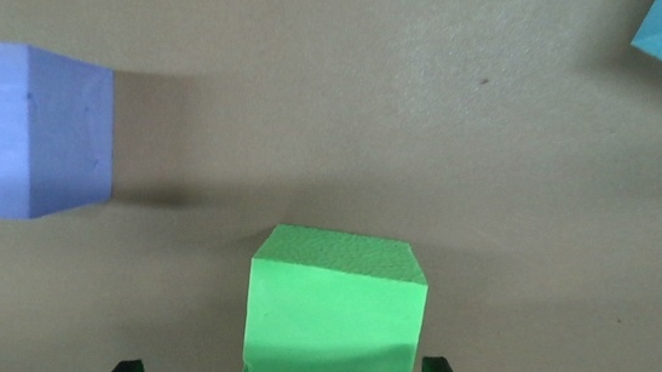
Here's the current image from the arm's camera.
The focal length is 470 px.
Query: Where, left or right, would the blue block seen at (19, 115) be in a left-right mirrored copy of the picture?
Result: Right
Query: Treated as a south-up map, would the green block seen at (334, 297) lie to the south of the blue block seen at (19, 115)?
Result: No
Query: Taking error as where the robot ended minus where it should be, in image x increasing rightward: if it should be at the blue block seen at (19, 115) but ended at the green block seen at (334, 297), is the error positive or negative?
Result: Positive
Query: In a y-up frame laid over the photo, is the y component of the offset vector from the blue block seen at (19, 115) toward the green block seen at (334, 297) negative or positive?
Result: Negative
